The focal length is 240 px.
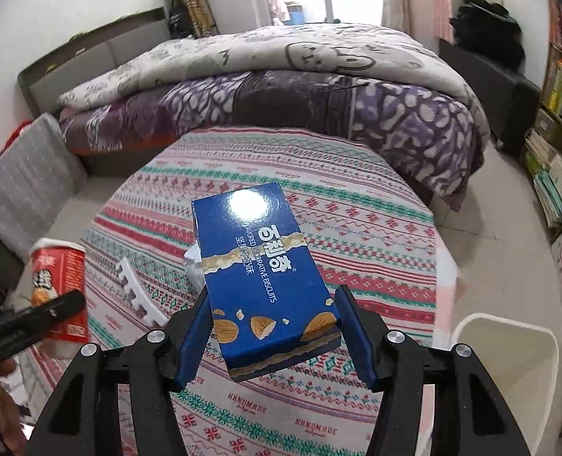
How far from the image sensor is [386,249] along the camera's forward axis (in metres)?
0.282

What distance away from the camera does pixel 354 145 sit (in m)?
0.436

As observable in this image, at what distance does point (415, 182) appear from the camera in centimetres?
45.8

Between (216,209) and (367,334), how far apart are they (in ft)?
0.324

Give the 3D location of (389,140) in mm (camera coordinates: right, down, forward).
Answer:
(216, -175, 428)

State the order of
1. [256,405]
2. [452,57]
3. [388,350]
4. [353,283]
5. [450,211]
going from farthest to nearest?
[452,57]
[450,211]
[353,283]
[256,405]
[388,350]

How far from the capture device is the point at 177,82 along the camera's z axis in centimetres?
62.8

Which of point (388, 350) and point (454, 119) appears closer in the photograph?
point (388, 350)

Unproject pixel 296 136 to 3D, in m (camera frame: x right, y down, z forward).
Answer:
(0.030, -0.182, 0.458)

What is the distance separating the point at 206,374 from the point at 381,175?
0.380 metres

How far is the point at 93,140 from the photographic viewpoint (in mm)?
789

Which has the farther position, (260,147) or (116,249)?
(260,147)

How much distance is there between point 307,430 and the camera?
6.72 inches

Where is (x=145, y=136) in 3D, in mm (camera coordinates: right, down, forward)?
(-428, -290, 646)

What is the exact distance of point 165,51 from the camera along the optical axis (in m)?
1.275

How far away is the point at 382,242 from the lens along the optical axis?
0.950 ft

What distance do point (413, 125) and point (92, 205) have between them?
4.238 ft

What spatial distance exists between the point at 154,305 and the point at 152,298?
0.024 meters

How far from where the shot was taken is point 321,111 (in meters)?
0.453

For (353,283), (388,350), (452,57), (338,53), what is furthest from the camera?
(452,57)

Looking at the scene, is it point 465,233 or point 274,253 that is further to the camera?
point 465,233

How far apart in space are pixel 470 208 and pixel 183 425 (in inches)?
35.11

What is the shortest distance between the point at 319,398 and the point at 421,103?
0.514 m
